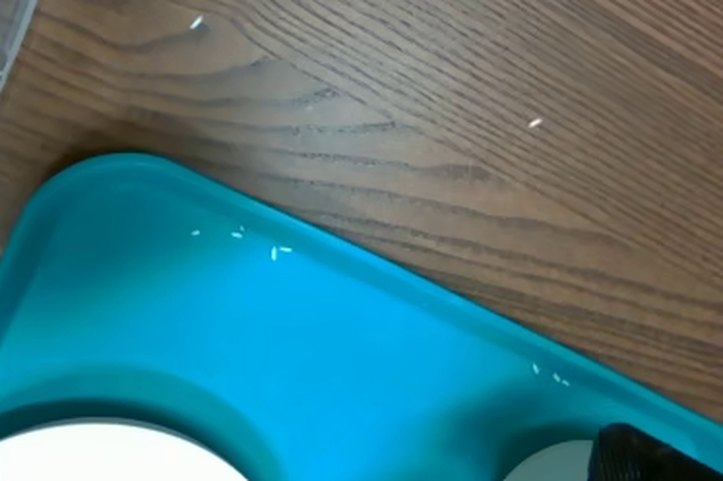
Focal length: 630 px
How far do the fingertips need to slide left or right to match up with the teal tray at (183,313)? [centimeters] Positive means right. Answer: -4.9
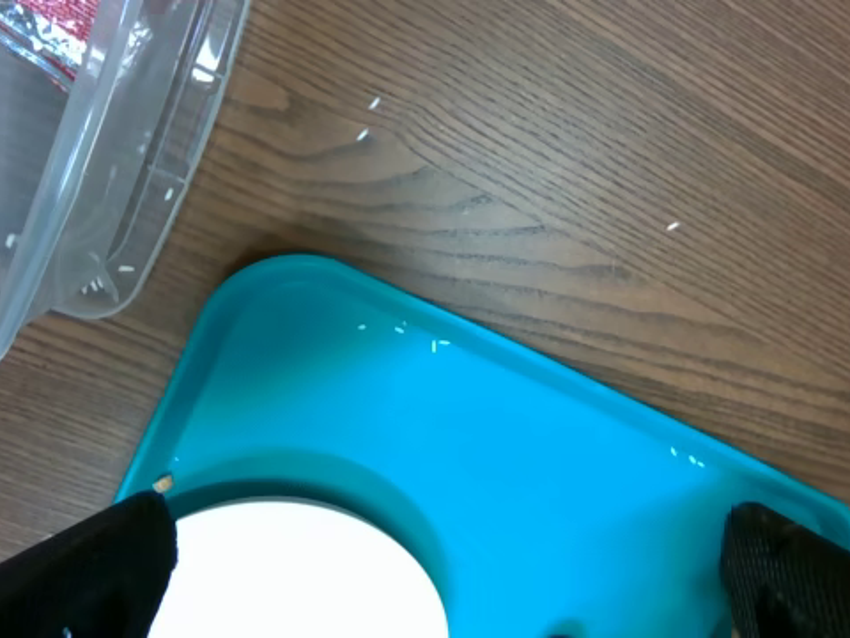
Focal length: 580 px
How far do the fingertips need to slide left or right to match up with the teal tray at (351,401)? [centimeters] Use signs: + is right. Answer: -4.9
